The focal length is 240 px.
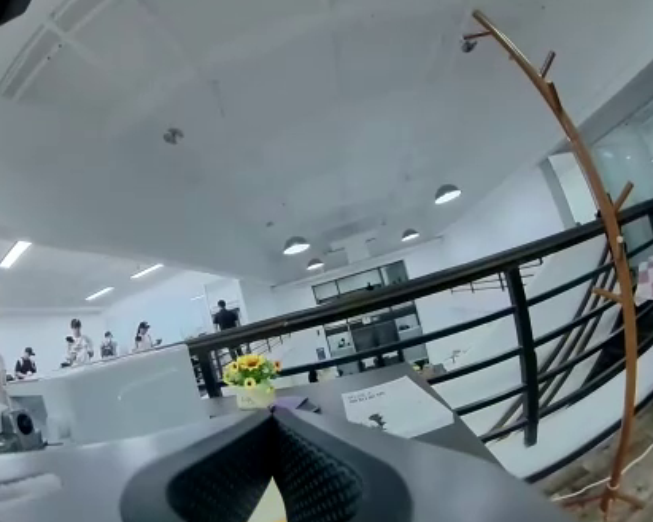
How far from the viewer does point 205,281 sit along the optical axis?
16.821 feet

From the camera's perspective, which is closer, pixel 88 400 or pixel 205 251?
pixel 88 400

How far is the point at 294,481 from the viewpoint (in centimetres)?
7.1

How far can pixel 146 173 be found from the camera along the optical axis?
256.3 cm

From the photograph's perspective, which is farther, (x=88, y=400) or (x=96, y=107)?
(x=96, y=107)

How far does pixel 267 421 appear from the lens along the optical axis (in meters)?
0.084

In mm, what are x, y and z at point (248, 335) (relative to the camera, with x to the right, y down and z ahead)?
(-319, 309, 930)

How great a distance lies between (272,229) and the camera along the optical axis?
5.095 meters

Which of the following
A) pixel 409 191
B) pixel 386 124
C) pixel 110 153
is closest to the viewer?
pixel 110 153

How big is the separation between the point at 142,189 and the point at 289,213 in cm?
282.9

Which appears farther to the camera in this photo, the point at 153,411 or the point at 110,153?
the point at 110,153

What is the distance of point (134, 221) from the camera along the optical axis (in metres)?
2.303

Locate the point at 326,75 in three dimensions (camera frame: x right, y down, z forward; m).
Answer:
(0.080, -2.200, 2.568)

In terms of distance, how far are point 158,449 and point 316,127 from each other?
12.272 ft

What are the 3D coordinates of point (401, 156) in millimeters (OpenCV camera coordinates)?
(1369, -1885, 4273)

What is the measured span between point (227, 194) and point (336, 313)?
347.5cm

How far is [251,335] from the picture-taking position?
0.932 m

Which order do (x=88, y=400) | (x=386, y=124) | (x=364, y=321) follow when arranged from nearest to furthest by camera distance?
(x=88, y=400)
(x=386, y=124)
(x=364, y=321)

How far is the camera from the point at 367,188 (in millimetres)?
4906

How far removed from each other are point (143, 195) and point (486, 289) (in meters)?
6.733

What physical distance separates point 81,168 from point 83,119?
604 mm

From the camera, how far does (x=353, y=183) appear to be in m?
4.633

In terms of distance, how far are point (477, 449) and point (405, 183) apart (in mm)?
5195
